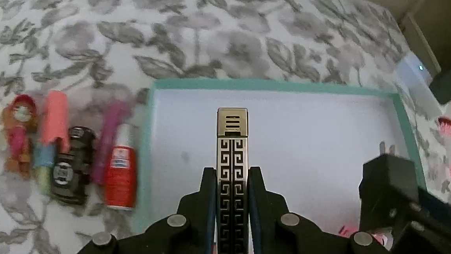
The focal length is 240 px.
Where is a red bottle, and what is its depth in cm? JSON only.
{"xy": [119, 196], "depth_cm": 17.2}
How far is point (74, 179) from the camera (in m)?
0.166
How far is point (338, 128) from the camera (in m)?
0.249
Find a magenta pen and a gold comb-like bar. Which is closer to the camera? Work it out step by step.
Magenta pen: at (117, 111), depth ≈ 21.1 cm
Gold comb-like bar: at (233, 245), depth ≈ 10.3 cm
Compare the depths: 10.3 < 21.1
Closer: gold comb-like bar
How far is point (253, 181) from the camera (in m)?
0.111
